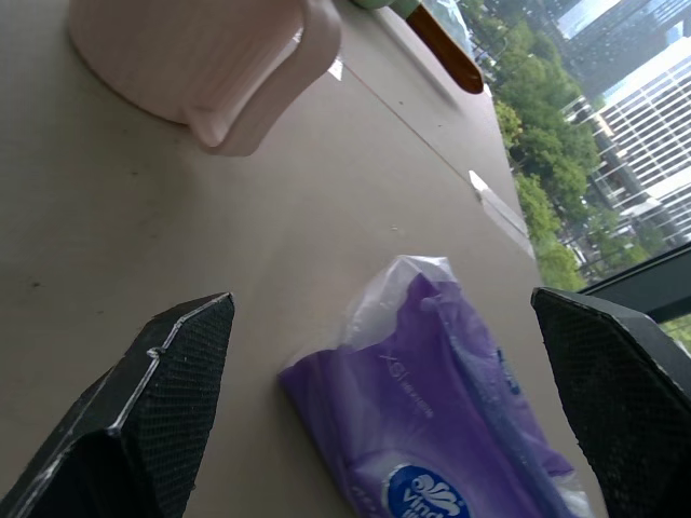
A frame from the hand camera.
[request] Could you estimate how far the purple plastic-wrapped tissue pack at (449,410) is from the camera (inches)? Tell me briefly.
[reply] 5.9 inches.
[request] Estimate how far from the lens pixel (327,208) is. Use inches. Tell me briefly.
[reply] 9.4 inches or so.
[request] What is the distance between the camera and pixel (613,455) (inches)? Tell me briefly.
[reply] Pixel (613,455) sits about 2.8 inches away.
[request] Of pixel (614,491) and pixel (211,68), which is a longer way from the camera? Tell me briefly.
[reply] That would be pixel (211,68).
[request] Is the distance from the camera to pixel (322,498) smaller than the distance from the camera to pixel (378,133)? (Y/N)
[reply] Y.
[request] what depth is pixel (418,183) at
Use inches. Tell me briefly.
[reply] Approximately 13.4 inches.
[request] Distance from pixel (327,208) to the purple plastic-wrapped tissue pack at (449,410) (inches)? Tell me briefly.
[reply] It comes to 5.0 inches.
